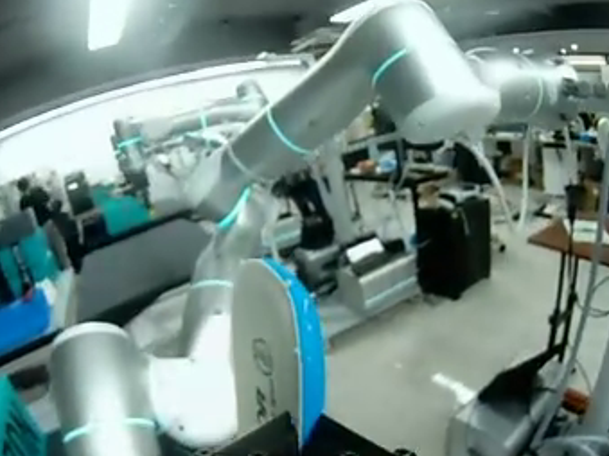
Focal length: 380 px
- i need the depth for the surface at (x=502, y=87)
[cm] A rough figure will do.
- ~45 cm
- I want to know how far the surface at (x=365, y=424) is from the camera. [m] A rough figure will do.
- ~1.37 m
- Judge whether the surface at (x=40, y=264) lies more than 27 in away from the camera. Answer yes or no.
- yes
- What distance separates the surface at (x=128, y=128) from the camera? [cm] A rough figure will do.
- ~132 cm
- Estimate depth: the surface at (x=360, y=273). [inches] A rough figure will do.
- ~79 in
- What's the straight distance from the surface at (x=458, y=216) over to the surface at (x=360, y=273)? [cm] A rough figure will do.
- ~69 cm
